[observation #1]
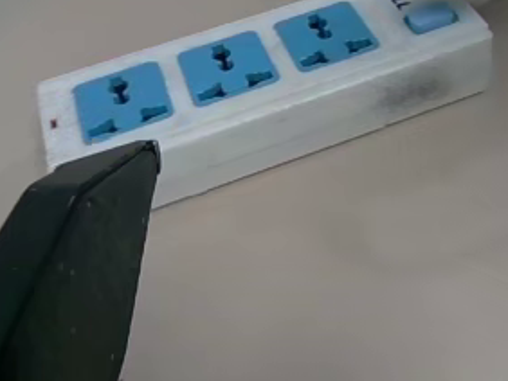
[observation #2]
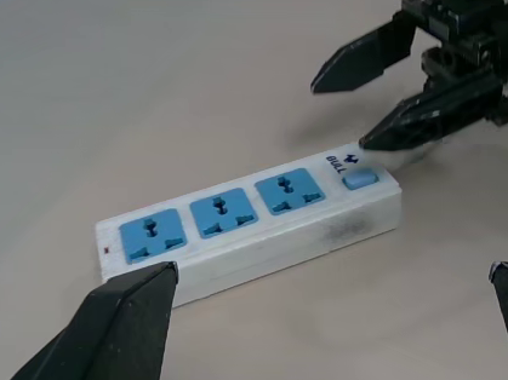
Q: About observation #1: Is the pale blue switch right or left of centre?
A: Right
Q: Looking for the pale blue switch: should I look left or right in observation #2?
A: Right
